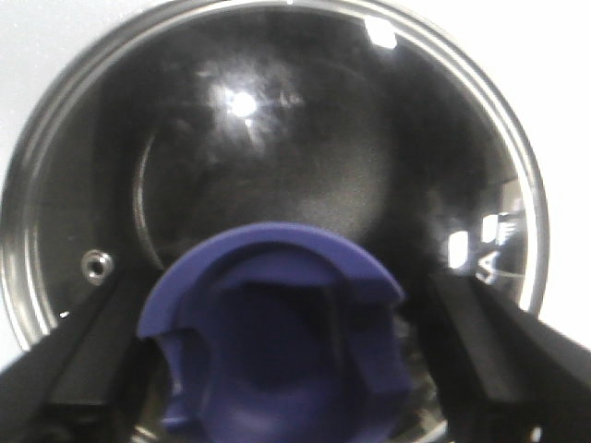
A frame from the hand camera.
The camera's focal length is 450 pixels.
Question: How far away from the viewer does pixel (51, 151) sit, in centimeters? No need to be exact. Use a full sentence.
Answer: From the viewpoint of this photo, pixel (51, 151) is 14 cm away.

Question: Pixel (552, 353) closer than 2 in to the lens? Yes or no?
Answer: No

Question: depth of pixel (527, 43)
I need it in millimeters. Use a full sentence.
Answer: From the viewpoint of this photo, pixel (527, 43) is 216 mm away.

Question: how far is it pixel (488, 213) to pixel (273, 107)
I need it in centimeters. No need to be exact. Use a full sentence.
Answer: Pixel (488, 213) and pixel (273, 107) sit about 9 cm from each other.

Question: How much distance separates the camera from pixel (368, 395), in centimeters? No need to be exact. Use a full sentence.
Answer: From where the picture was taken, pixel (368, 395) is about 9 cm away.

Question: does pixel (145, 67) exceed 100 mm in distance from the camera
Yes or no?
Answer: Yes

